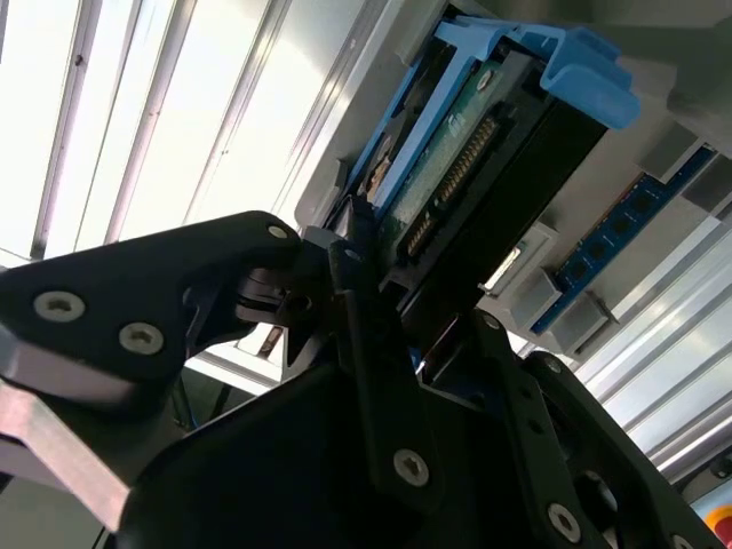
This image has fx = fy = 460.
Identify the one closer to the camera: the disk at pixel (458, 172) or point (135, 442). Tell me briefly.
Point (135, 442) is in front.
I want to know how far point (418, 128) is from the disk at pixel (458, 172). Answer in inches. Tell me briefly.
Straight line: 1.9 in.
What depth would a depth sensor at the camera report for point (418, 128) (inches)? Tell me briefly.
5.9 in, roughly.
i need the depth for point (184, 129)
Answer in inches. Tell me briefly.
Maybe 9.8 in.
